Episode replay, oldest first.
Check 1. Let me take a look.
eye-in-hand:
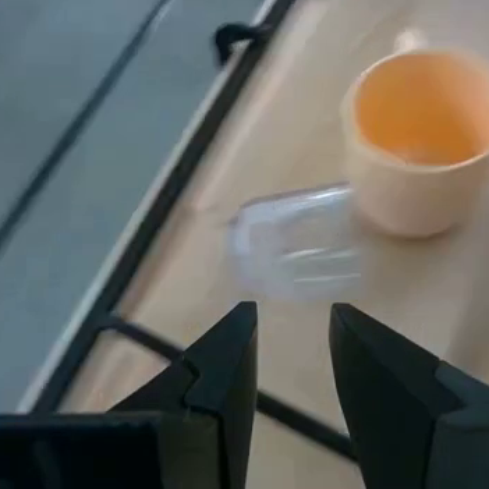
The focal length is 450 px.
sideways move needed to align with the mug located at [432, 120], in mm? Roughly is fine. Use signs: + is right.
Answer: 102
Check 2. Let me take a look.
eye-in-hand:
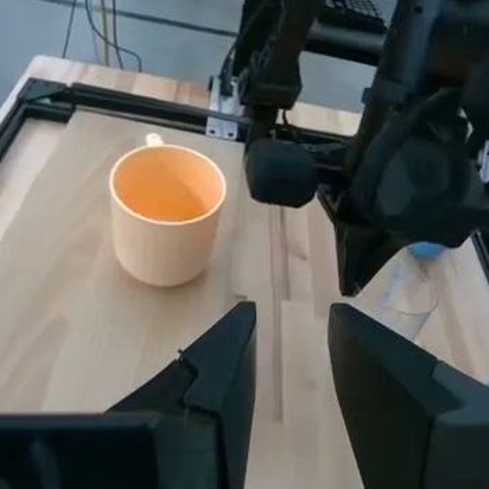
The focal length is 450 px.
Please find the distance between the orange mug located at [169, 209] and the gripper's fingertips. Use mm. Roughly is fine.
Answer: 287
